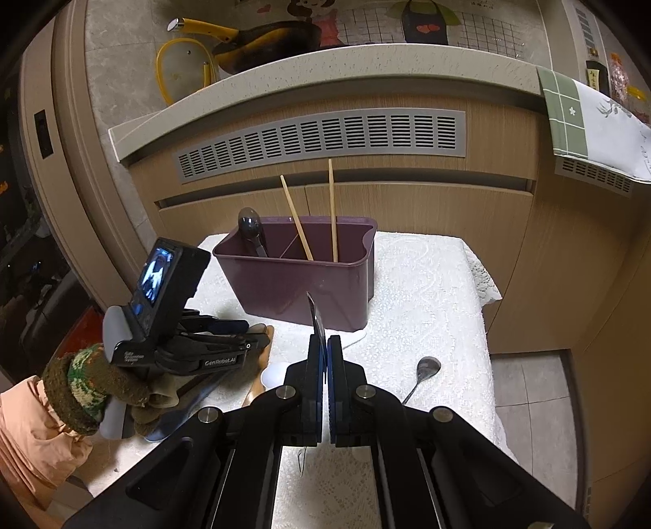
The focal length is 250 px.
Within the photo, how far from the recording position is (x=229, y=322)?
28.5cm

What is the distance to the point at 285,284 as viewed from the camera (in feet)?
0.898

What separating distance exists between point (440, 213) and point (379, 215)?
0.113 metres

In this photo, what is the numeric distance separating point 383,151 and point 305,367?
0.377 metres

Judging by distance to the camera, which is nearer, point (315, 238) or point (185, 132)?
point (315, 238)

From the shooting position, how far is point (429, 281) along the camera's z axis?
33.9 centimetres

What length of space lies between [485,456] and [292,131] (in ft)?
1.511

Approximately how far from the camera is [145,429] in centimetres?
16.8

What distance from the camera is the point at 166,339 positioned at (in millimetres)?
164

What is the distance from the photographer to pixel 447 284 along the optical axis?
0.329m

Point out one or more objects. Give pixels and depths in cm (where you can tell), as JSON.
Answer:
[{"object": "purple caddy", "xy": [293, 285], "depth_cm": 27.0}, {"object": "small metal spoon", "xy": [427, 366], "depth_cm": 23.9}, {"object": "thin metal utensil", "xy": [314, 315]}]

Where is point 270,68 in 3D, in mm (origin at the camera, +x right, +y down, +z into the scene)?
(-85, -328, 286)

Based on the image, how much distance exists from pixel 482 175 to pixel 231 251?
424 mm

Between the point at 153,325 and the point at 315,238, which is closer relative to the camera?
the point at 153,325

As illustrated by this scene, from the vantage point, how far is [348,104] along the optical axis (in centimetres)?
33.0

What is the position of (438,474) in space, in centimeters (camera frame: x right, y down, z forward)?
(3.2, 5.6, 4.8)

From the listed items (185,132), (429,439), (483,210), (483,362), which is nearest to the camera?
(429,439)

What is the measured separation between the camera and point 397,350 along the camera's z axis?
265 millimetres
